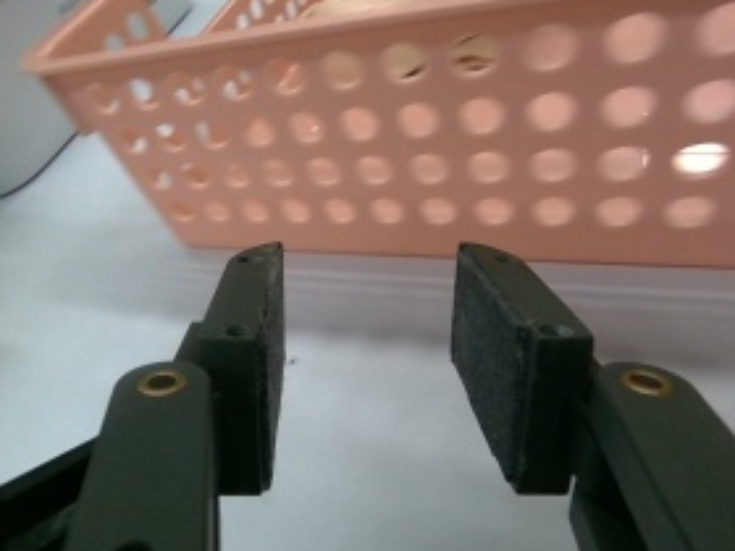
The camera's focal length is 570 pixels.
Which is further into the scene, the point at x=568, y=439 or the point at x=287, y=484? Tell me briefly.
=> The farther one is the point at x=287, y=484.
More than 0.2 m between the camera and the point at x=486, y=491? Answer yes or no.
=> no
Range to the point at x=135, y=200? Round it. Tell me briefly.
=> About 0.25 m.
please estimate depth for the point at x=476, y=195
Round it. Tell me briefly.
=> Maybe 0.15 m.
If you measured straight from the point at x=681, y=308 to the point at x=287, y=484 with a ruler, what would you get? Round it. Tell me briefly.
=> About 0.11 m apart.
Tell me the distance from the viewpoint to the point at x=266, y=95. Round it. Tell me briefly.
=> Roughly 0.14 m from the viewpoint.
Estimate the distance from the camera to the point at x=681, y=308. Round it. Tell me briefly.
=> 0.15 m.
